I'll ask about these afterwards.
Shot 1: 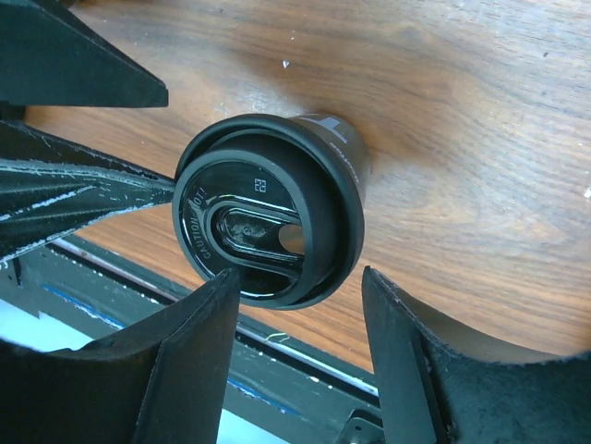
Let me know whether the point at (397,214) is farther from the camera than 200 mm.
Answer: Yes.
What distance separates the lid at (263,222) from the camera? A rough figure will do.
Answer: 143 mm.
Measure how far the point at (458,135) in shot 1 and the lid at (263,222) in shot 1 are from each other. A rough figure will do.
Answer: 131 mm.
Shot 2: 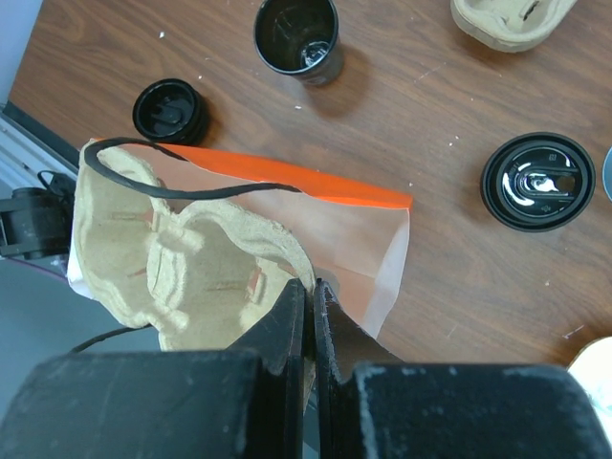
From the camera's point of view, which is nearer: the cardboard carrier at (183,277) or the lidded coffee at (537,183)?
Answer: The cardboard carrier.
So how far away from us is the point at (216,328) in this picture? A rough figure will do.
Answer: 205 mm.
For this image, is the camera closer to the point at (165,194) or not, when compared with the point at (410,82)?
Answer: Yes.
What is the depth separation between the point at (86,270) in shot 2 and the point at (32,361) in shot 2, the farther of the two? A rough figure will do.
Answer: 409 mm.
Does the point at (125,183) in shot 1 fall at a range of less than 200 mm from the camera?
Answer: Yes.
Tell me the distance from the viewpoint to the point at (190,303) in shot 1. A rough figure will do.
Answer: 100 mm.
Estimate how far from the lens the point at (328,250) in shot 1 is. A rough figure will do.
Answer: 138 mm.
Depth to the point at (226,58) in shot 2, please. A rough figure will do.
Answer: 503 mm.
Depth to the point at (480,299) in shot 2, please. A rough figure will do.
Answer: 444 mm.
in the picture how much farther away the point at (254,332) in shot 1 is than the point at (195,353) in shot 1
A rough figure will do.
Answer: 265 mm.
